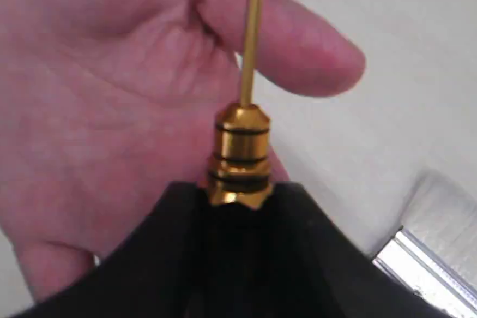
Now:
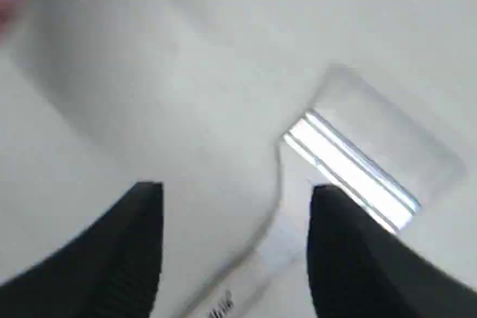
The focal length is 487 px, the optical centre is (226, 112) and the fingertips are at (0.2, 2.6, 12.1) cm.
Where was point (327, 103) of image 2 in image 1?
[422, 221]
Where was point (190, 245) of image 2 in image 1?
out of view
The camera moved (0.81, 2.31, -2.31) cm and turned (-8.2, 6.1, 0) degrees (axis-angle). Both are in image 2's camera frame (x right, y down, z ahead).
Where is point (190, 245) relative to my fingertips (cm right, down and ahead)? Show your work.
Same point in image 1: out of view, so can't triangulate
Depth ≈ 31.6 cm
Right of the camera = (x - centre x) * depth / focal length = (190 - 226) * 31.6 / 487 = -2.3 cm
Down from the camera = (y - centre y) * depth / focal length = (245 - 112) * 31.6 / 487 = 8.6 cm
From the fingertips = (right, down, depth) - fingertips = (-2.3, 8.6, 31.6) - (0.2, 2.6, 12.1) = (-2.5, 6.0, 19.5) cm
Is that point where the fingertips would close? no
